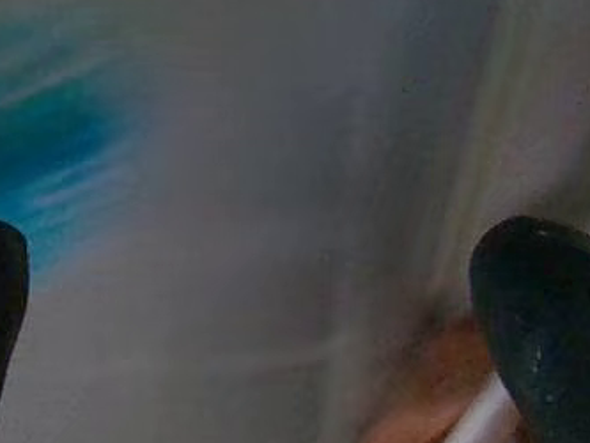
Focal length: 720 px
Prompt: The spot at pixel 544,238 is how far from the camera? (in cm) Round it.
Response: Around 10 cm.

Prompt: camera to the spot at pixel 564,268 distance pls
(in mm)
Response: 89 mm from the camera.

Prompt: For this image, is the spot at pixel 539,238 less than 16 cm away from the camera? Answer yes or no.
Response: yes

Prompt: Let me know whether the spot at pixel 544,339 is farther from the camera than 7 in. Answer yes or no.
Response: no

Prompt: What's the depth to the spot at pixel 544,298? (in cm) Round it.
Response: Roughly 9 cm from the viewpoint.

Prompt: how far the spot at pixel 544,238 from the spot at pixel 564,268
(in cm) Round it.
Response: ~1 cm

